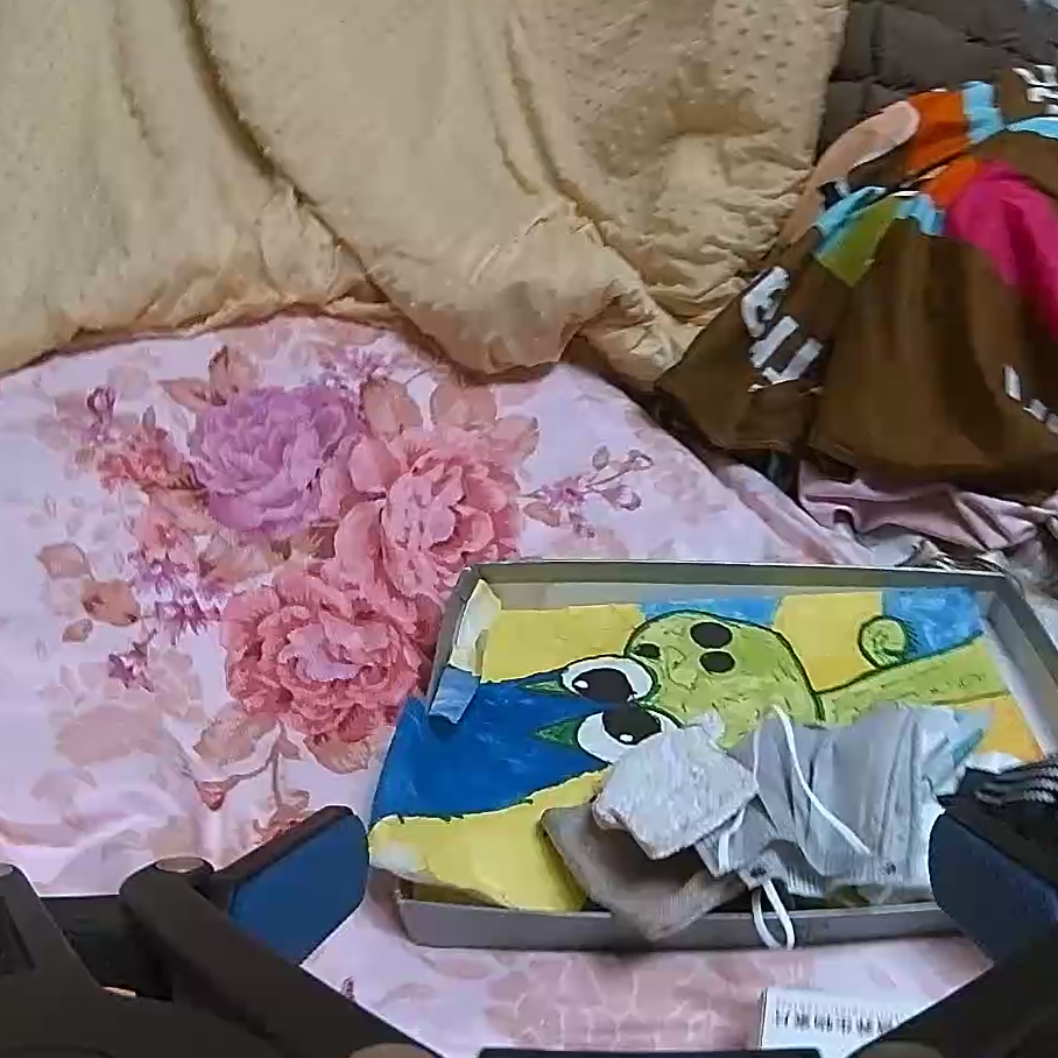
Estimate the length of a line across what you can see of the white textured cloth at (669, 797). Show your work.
Physical size ~ 5.6 cm
Edges: (629, 834), (722, 749)
Size in pixels = sqrt((722 - 629)**2 + (834 - 749)**2) = 126 px
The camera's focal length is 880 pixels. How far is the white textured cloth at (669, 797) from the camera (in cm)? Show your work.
Depth = focal length * physical size / size in pixels = 880 * 5.6 / 126 = 39.1 cm
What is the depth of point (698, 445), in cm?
69.5
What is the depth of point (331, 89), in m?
0.65
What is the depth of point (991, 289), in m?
0.57
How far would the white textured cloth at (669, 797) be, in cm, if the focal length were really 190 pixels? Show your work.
Depth = focal length * physical size / size in pixels = 190 * 5.6 / 126 = 8.4 cm
